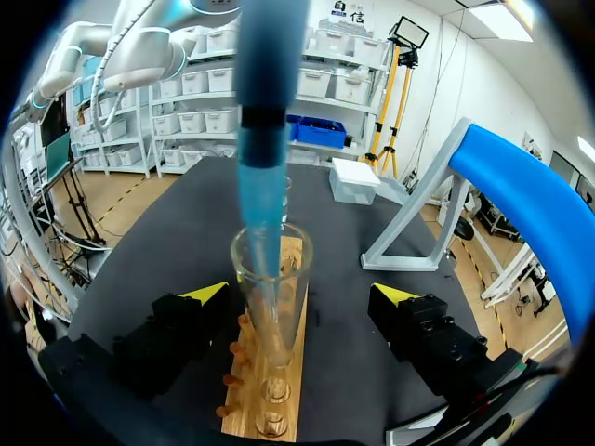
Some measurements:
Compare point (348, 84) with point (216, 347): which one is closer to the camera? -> point (216, 347)
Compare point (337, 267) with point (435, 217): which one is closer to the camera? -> point (337, 267)
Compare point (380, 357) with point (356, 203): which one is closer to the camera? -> point (380, 357)
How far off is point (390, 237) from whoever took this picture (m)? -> 0.268
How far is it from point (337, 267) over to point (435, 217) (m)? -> 2.288
